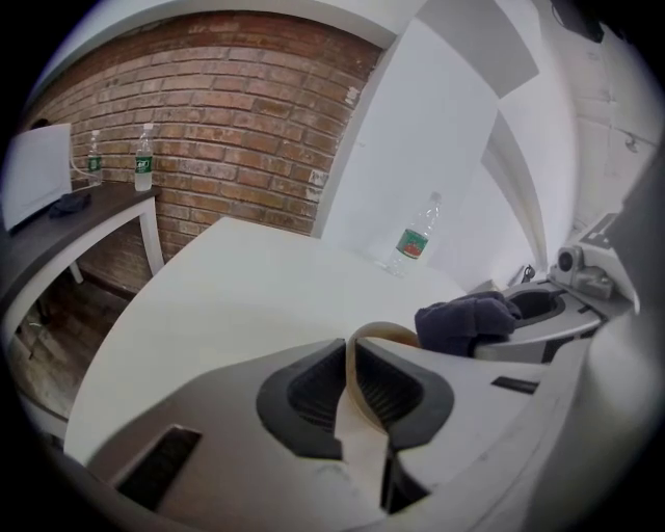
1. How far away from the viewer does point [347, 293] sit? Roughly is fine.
roughly 0.27 m
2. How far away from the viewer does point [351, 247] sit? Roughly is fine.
roughly 0.44 m
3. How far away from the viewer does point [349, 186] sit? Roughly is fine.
roughly 0.35 m
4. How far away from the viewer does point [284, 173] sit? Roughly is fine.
roughly 0.45 m
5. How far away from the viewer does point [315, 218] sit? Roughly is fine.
roughly 0.56 m
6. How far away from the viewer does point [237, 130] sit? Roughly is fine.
roughly 0.34 m
